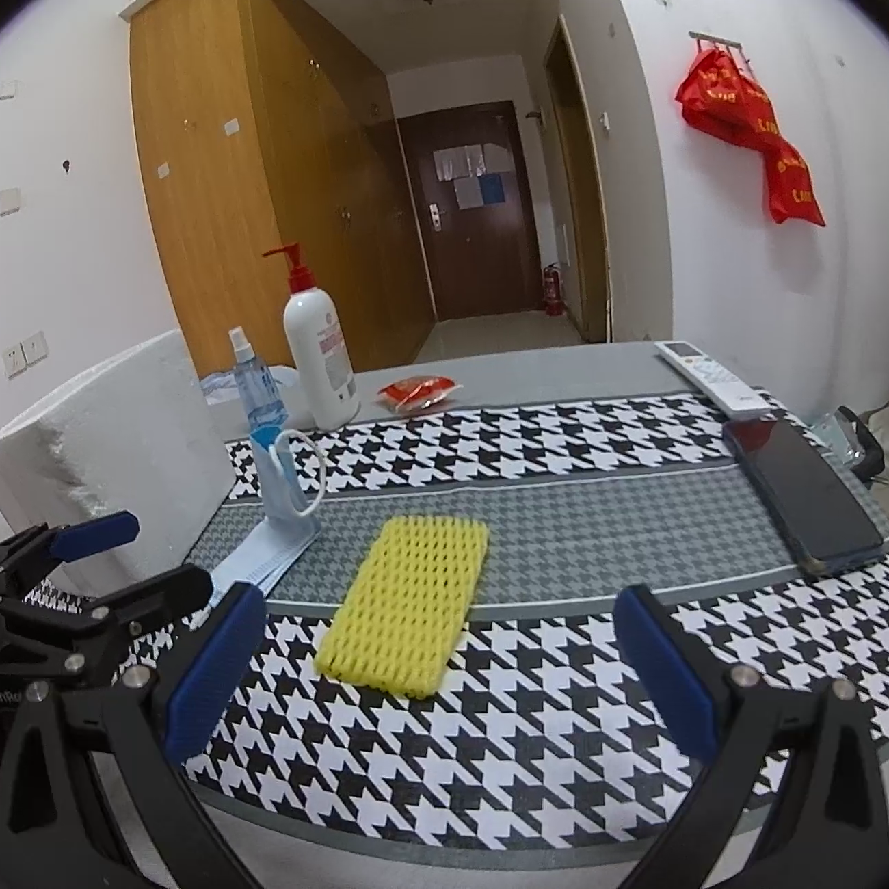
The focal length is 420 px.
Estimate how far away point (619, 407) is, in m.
0.364
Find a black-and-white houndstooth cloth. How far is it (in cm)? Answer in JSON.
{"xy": [575, 717], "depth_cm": 14.9}
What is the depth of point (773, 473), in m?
0.226
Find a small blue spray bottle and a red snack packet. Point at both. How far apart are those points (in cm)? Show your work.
Small blue spray bottle: pixel (256, 382), depth ~ 45.3 cm
Red snack packet: pixel (418, 393), depth ~ 41.5 cm
Offset in the image plane ~ 19.5 cm
Depth offset = 45.3 - 41.5 = 3.8 cm
Total distance = sqrt(offset in the image plane**2 + depth offset**2) = sqrt(19.5**2 + 3.8**2) = 19.9 cm
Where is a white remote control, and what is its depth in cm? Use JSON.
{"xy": [708, 377], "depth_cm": 34.7}
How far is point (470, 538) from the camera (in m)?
0.241
